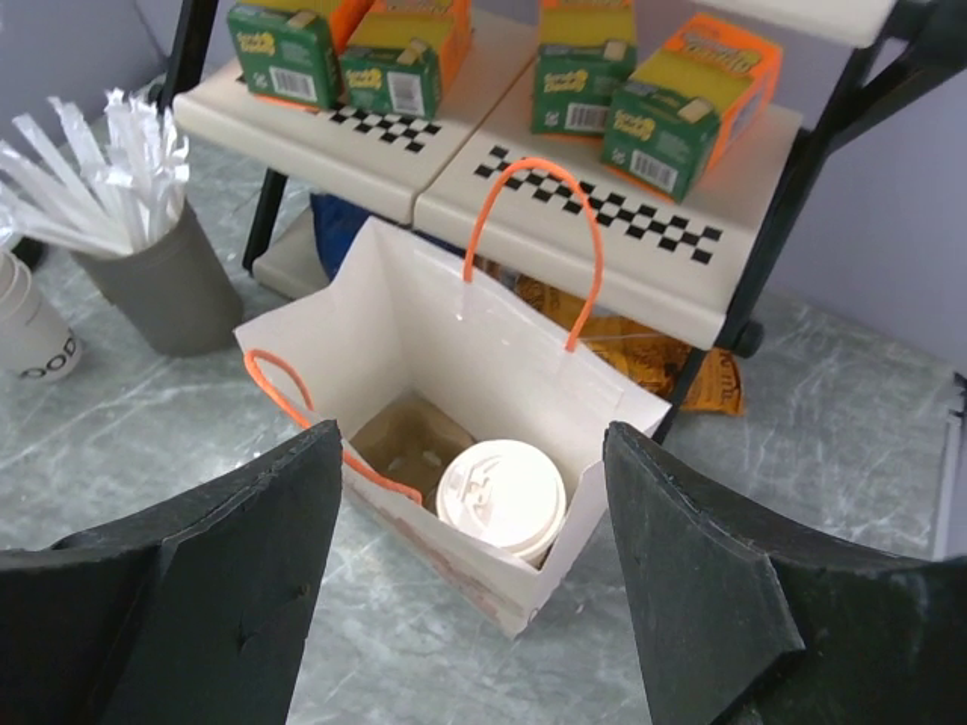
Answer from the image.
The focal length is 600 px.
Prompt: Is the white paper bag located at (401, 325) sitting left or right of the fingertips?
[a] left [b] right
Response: a

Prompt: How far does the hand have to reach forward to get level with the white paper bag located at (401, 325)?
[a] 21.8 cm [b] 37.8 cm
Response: a

